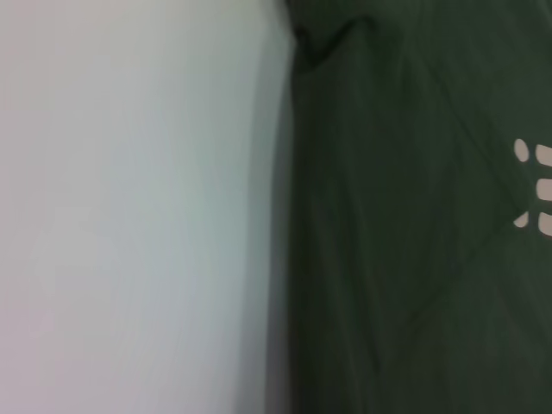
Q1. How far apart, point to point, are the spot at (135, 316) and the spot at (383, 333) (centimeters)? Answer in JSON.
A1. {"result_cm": 10.9}

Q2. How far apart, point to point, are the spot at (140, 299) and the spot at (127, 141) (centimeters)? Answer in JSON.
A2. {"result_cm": 5.2}

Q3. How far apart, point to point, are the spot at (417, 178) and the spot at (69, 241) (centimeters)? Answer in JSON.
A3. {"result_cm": 16.1}

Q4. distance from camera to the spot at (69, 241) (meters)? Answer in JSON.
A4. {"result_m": 0.159}

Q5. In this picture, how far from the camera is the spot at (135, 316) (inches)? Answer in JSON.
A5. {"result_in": 6.6}

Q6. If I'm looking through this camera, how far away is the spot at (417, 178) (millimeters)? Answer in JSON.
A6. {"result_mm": 251}

